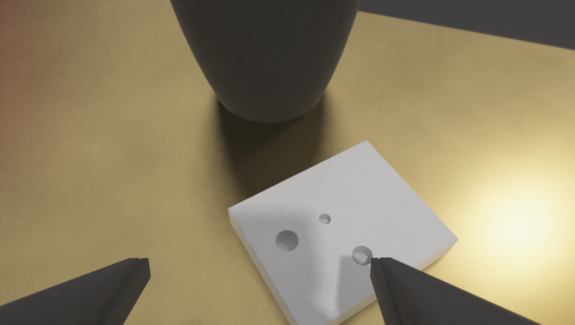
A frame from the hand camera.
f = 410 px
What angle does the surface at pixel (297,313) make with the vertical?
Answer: 89 degrees.
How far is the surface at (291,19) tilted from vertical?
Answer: 5 degrees.
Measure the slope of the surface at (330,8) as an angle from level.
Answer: 85 degrees.
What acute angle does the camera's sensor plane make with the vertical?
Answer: 53 degrees.
